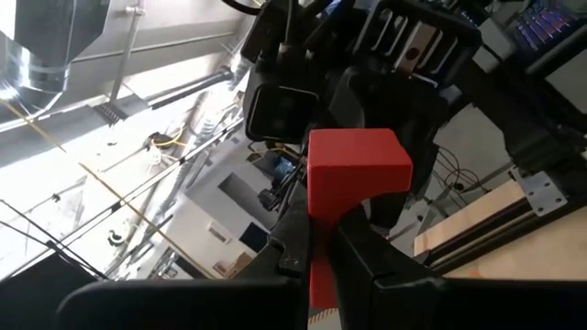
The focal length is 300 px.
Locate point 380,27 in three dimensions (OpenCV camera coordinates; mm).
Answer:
(44, -73, 153)

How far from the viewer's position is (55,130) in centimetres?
244.8

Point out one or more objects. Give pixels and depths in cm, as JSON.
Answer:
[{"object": "red block", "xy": [356, 170], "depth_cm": 8.9}]

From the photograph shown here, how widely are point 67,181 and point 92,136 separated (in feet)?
2.348

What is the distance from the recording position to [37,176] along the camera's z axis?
2.714m

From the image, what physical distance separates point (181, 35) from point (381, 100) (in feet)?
12.602

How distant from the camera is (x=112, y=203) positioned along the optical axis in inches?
151.99

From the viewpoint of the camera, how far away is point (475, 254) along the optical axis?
60.5cm

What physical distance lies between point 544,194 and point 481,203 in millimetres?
161

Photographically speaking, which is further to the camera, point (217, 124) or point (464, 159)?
point (217, 124)

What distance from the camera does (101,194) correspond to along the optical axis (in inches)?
143.23

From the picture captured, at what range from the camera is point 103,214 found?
3751 mm

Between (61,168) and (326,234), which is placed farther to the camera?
(61,168)

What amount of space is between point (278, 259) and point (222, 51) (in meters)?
4.918

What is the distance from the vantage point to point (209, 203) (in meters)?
5.300

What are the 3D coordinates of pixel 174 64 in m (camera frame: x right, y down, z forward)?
(-1.502, -1.281, 3.671)

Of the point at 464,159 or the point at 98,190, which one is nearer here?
the point at 464,159

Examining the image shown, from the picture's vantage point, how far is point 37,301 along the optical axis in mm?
1067
